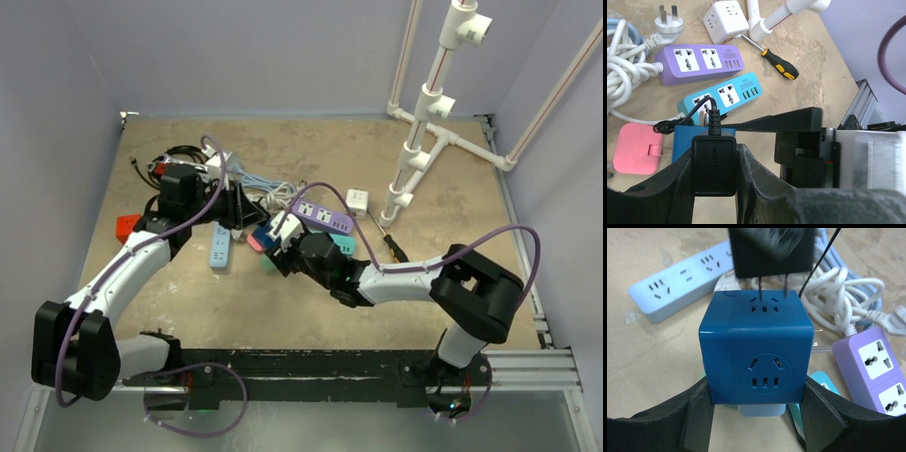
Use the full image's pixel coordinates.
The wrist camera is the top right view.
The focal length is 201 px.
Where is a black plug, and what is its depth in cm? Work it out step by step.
Pixel: (713, 168)
Edges: (692, 148), (736, 146)
Size in pixels = √((736 - 692)² + (148 - 146)²) = 44 px
Real size ≈ 2.7 cm
Distance = focal length × real size / size in pixels = 201 × 2.7 / 44 = 12.3 cm
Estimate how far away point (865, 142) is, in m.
0.119
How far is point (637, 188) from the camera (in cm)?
7.6
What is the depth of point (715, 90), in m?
0.328
